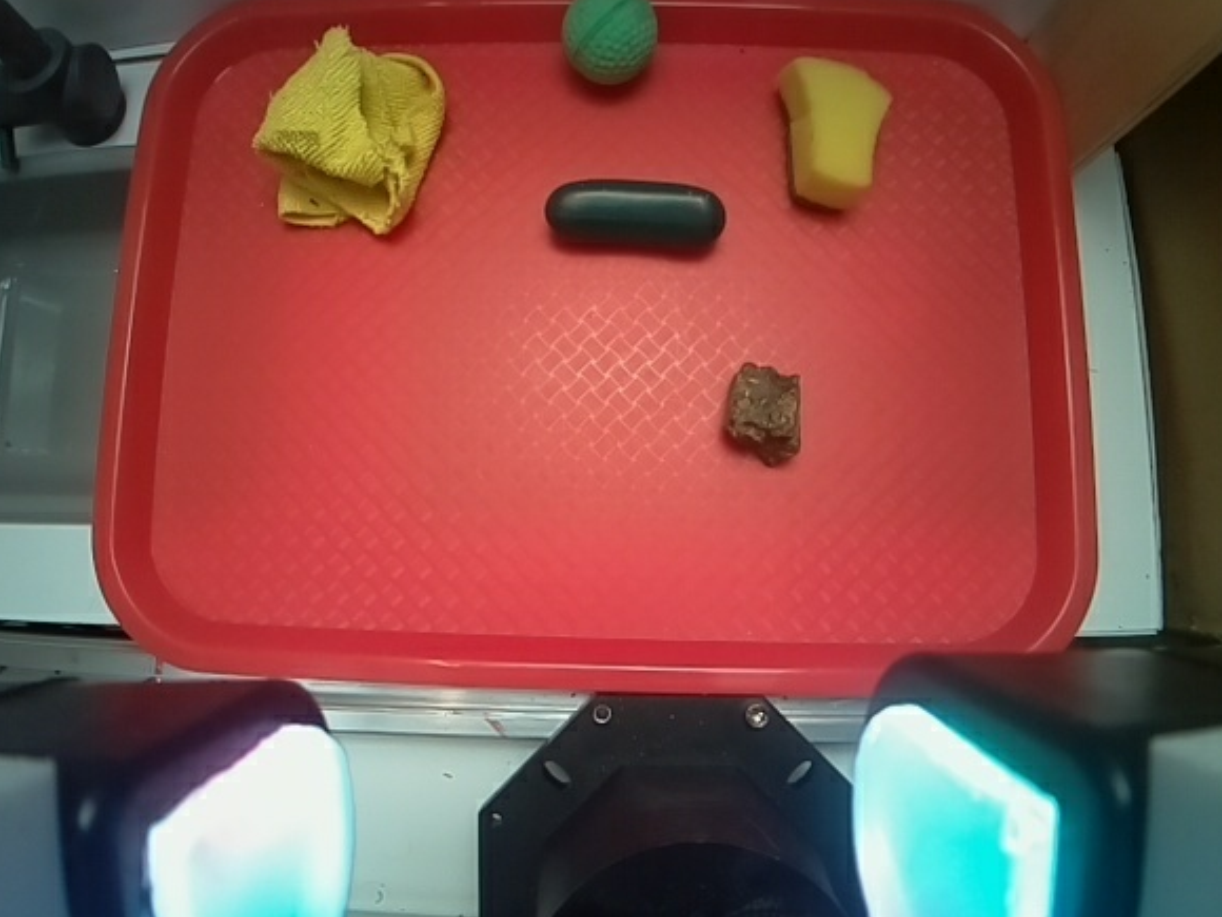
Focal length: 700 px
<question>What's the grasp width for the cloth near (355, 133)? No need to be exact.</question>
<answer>7 cm.</answer>
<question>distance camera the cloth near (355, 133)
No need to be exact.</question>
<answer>27 cm.</answer>
